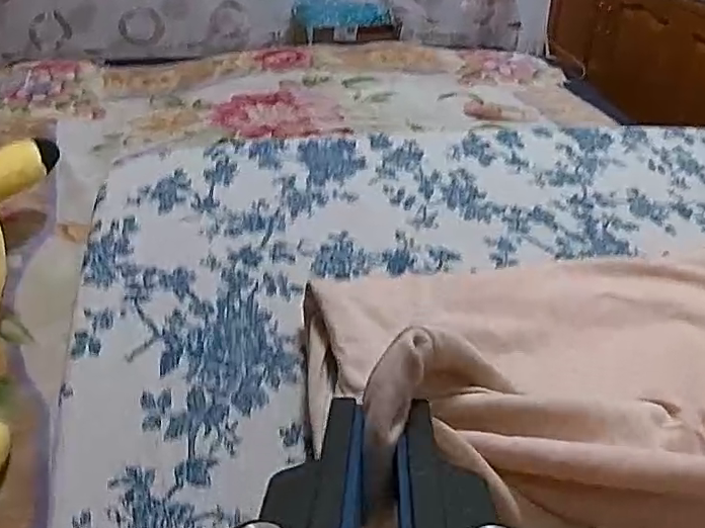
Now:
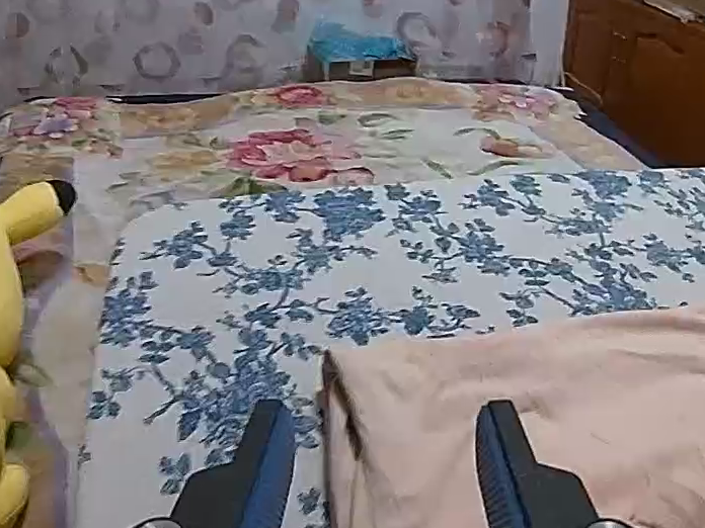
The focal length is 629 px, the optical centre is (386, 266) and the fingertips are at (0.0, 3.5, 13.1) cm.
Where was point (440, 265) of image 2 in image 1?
[422, 211]
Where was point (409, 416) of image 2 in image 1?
[391, 344]
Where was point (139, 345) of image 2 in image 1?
[121, 286]
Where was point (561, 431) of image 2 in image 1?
[542, 367]
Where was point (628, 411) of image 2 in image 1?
[609, 351]
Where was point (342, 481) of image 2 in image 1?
[319, 413]
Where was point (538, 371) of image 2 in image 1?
[520, 310]
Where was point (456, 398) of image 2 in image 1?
[438, 328]
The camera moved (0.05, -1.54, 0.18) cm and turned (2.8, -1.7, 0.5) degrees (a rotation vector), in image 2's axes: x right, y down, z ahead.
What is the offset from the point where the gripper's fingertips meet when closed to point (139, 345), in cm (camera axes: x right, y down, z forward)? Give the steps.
In image 1: (121, 286)
Lens distortion: too large to triangulate
Depth by eye ≈ 31.0 cm
Right of the camera ≈ -13.0 cm
Down from the camera ≈ 4.1 cm
Offset = (right, down, depth) - fingertips = (-13.0, 4.1, 31.0) - (0.0, 3.5, 13.1) = (-13.0, 0.6, 17.9) cm
Between the fingers? no
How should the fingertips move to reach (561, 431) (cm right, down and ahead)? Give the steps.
In image 1: (542, 367)
Lens distortion: too large to triangulate
Depth by eye ≈ 26.8 cm
Right of the camera ≈ 7.9 cm
Down from the camera ≈ 7.4 cm
Offset = (right, down, depth) - fingertips = (7.9, 7.4, 26.8) - (0.0, 3.5, 13.1) = (7.9, 3.9, 13.7) cm
Between the fingers? no
